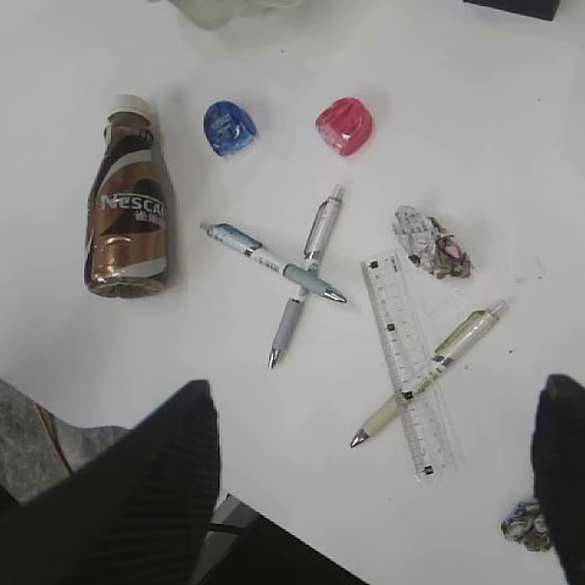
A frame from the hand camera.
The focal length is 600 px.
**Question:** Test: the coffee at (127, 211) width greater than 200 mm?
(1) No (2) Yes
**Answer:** (1) No

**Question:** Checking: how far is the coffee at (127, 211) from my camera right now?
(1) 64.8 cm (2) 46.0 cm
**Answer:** (2) 46.0 cm

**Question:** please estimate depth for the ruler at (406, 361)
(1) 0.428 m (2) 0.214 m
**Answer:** (1) 0.428 m

